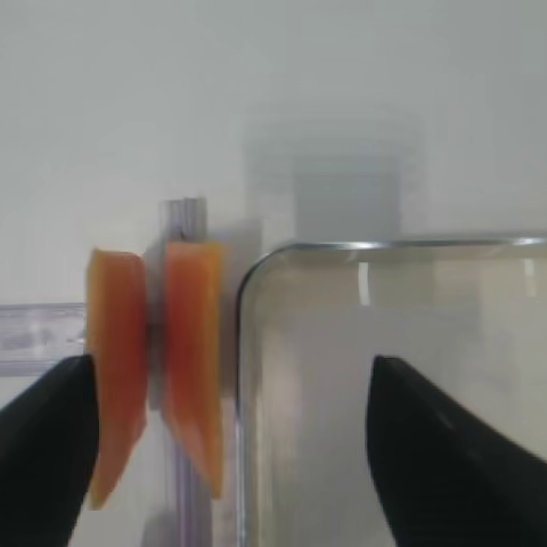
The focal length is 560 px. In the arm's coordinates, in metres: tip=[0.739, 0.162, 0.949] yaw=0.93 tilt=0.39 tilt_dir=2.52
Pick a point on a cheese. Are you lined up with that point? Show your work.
Cheese: pixel (193, 353)
Going straight down, the gripper lands at: (231, 308)
Gap right in the image ≈ -0.014 m
Gap up in the image ≈ -0.008 m
Image right, in the arm's axes = (cos(yaw), sin(yaw)) = (cos(0.93), sin(0.93)) = (0.598, 0.802)
Image up, in the arm's axes = (-sin(yaw), cos(yaw)) = (-0.802, 0.598)
Move = gap right * image right + gap up * image up = -0.014 * (0.598, 0.802) + (-0.008) * (-0.802, 0.598) = (-0.002, -0.016) m
Target = tip + move = (0.739, 0.162) + (-0.002, -0.016) = (0.737, 0.146) m
Distance to move = sqrt((-0.002)^2 + (-0.016)^2) = 0.016 m
Lined up (within 0.02 m)? 0.016 < 0.02, so yes
